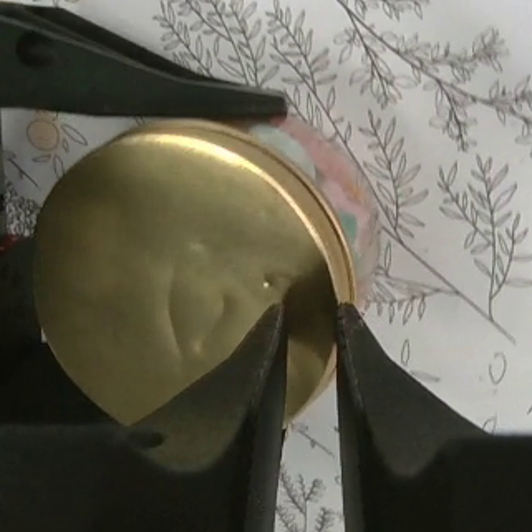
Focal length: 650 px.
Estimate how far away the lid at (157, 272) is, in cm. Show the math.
True size ≈ 8.0 cm
Edges: (33, 272), (353, 272)
Size in pixels = 353 − 33 = 320 px
Depth = focal length × true size / size in pixels = 650 × 8.0 / 320 = 16.2 cm
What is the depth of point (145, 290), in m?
0.158
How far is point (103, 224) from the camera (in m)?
0.156
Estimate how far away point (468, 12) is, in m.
0.186
